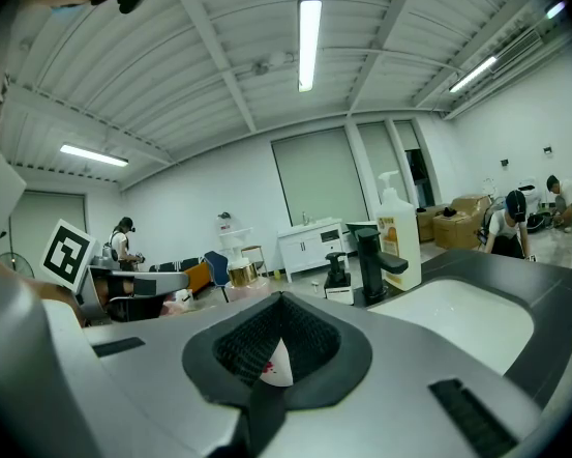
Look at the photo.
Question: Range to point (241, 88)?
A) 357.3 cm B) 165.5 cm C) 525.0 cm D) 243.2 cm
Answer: B)

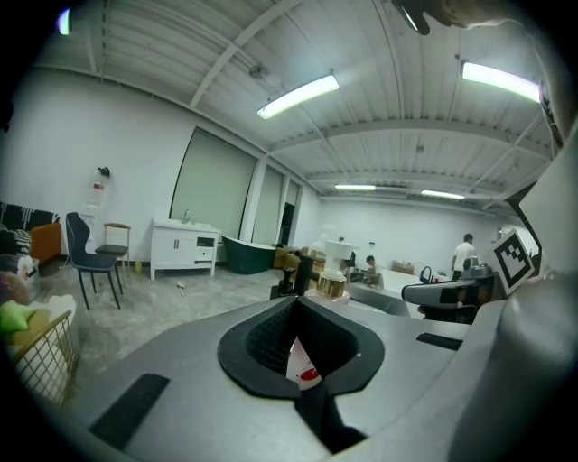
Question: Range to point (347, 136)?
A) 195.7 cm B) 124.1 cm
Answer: A)

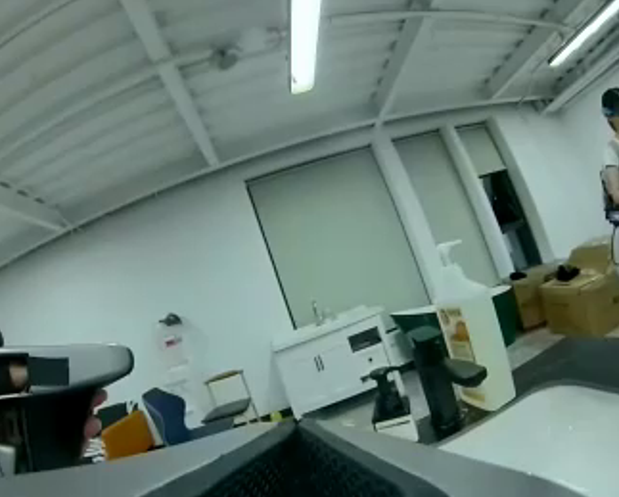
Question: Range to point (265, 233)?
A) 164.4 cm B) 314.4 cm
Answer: B)

